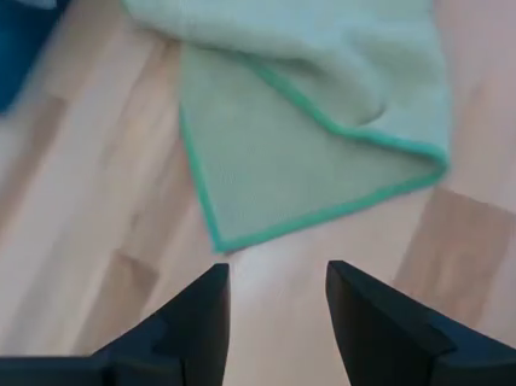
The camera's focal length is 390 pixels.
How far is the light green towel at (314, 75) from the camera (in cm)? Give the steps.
Physical size ≈ 17.6 cm
Opposite edges: (182, 119), (437, 36)
Apparent size = √((437 - 182)² + (119 - 36)²) = 268 px
Distance from the camera = focal length × physical size / apparent size = 390 × 17.6 / 268 = 25.6 cm
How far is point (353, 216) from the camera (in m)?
0.23
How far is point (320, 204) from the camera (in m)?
0.24
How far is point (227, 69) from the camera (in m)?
0.28
